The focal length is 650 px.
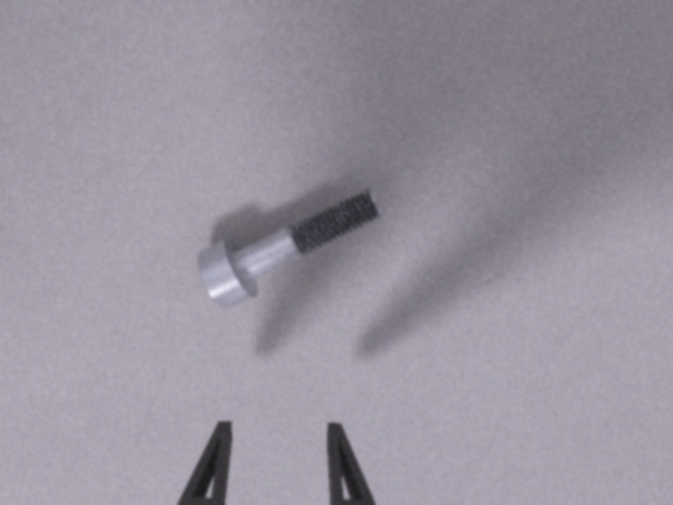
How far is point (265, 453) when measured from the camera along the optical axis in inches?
7.21

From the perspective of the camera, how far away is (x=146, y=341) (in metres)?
0.165

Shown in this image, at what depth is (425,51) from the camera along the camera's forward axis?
138 mm

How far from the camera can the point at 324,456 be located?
7.27 inches

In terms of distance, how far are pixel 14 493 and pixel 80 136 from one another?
11.1 cm

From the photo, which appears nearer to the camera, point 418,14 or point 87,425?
point 418,14

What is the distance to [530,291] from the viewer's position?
16.5 cm

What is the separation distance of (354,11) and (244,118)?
0.105 ft

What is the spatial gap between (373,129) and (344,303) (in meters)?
0.045

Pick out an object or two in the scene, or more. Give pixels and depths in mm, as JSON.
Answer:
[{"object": "bolt", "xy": [279, 248], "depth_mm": 144}]

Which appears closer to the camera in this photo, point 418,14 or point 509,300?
point 418,14

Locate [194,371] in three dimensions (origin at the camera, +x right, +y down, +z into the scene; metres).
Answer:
(-0.037, 0.031, 0.170)

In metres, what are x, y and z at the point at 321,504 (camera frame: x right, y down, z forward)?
(-0.004, 0.074, 0.192)

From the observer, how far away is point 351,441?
18.3cm

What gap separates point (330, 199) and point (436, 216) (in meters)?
0.025

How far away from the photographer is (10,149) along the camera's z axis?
14.2 cm

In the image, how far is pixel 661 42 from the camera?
14.1 cm
